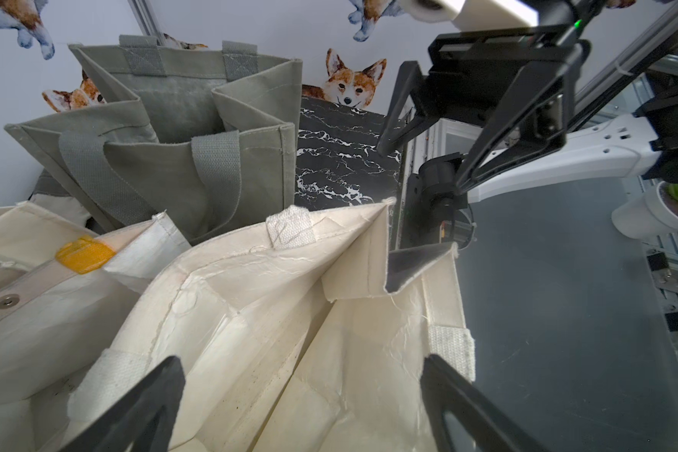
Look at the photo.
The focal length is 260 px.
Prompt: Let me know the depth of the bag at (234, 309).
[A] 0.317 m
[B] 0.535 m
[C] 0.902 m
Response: A

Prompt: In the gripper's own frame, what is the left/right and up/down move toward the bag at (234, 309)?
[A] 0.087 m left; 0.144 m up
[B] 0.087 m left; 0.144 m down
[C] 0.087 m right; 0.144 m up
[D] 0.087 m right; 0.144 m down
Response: B

